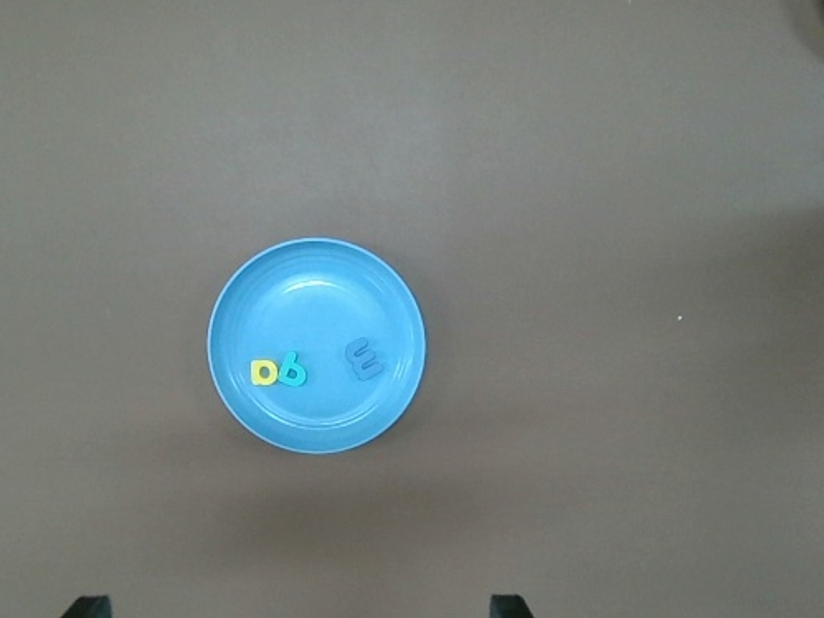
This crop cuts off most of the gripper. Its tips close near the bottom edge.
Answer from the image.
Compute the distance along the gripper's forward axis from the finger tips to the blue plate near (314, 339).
About 44.1 cm, forward only.
